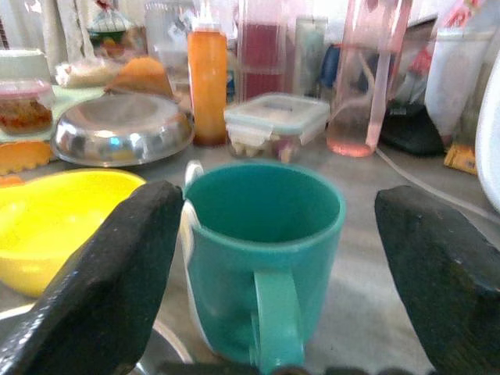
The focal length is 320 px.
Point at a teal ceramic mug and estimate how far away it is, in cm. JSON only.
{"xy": [276, 284], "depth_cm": 11.6}
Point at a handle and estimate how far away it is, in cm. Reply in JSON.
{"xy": [276, 330], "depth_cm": 10.3}
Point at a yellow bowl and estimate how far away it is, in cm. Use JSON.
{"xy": [51, 214], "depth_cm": 24.1}
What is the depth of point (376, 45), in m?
0.392
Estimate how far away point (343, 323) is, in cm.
19.4
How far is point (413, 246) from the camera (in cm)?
7.5
